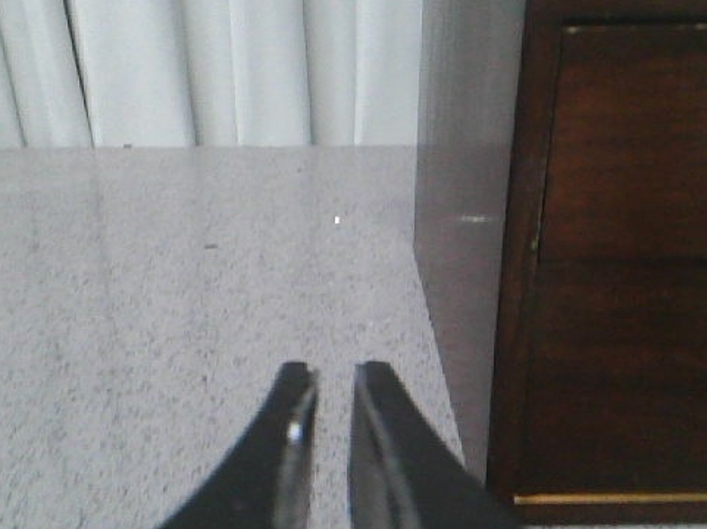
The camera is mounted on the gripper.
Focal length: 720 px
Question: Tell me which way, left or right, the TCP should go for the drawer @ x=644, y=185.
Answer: I'm going with right.

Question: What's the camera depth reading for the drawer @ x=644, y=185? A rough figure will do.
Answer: About 242 mm from the camera.

